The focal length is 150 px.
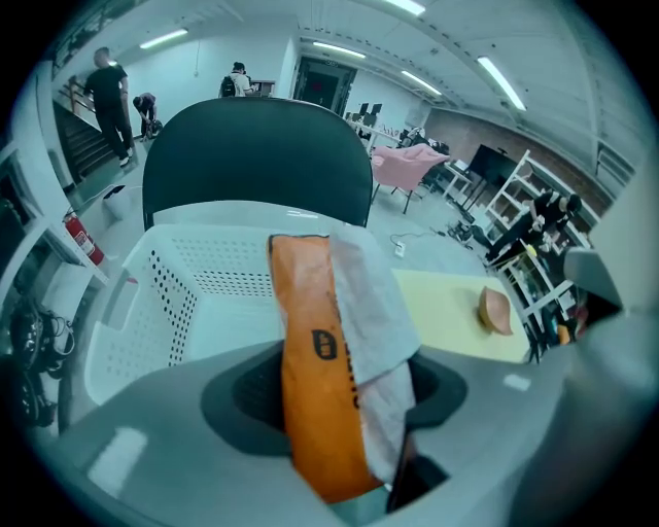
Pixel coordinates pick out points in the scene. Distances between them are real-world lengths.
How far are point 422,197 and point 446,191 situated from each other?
1.286 metres

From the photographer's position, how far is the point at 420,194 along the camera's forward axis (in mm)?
2708

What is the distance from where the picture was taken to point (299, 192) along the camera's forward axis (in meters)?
0.251

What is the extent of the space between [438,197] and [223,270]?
4.189 m

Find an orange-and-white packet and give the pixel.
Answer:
(320, 349)

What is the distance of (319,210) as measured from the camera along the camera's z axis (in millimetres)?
272

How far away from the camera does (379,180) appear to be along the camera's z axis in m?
1.605

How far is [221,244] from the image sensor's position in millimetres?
211

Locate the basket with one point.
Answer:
[154, 300]

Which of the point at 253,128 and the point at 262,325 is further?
the point at 262,325

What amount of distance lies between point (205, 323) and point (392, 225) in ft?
5.419

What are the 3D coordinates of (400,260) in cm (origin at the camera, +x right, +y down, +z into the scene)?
(54.0, -2.5, 122.7)

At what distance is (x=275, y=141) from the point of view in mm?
200

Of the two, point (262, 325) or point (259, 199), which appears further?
point (262, 325)

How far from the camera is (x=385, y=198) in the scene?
198.6cm

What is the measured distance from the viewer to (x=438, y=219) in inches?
83.69

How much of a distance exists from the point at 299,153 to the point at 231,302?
336 millimetres

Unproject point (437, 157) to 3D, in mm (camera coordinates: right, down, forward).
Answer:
(1091, -1133, 1286)

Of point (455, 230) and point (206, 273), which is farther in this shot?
point (455, 230)
